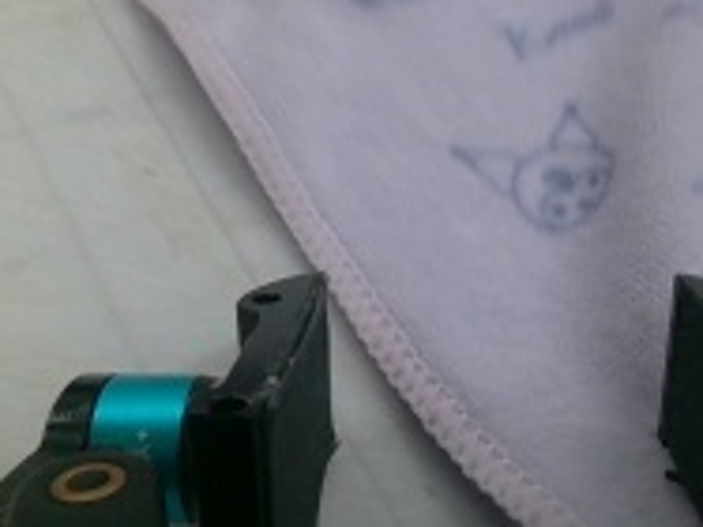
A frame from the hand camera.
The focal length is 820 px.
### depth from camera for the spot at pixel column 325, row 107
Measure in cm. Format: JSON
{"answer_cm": 12.9}

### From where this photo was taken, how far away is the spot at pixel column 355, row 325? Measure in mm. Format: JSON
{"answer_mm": 99}

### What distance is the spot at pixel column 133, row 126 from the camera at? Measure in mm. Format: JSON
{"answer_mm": 138}

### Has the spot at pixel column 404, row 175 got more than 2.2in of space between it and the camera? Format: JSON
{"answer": true}

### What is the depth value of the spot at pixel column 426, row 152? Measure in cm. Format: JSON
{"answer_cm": 12.4}

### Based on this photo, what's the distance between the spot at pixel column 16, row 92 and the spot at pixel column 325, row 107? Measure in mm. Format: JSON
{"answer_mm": 52}

